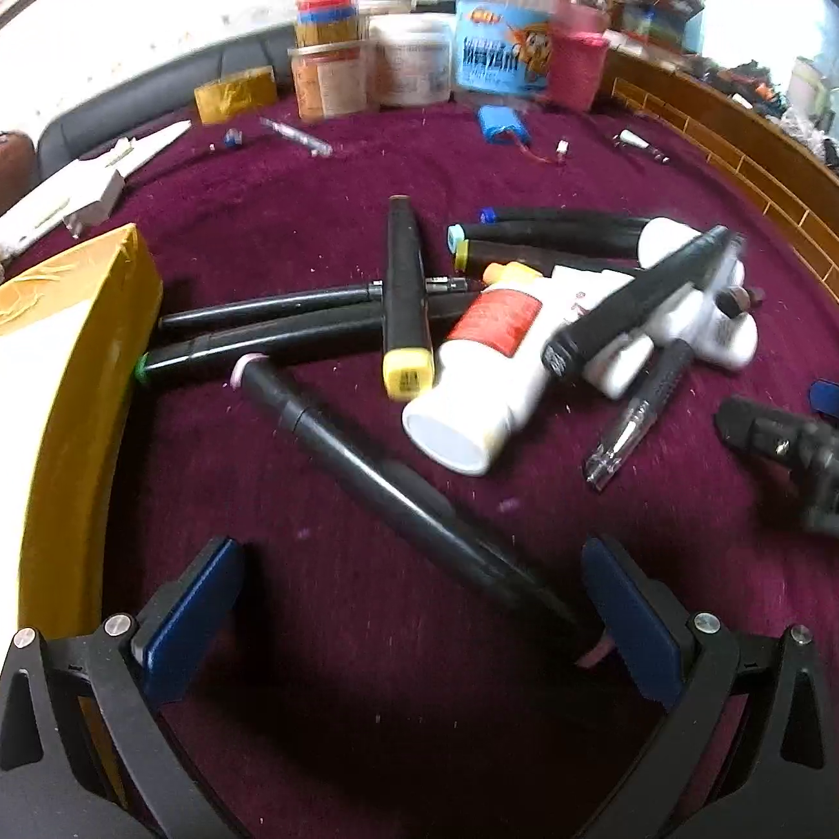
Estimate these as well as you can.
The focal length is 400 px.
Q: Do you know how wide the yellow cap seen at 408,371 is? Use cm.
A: around 1.4 cm
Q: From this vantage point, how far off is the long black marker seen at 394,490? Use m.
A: around 0.108 m
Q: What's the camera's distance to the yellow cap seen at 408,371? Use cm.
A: around 10.6 cm
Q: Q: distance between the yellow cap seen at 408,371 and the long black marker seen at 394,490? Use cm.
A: around 3.3 cm
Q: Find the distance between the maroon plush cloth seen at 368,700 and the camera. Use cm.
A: around 9.2 cm
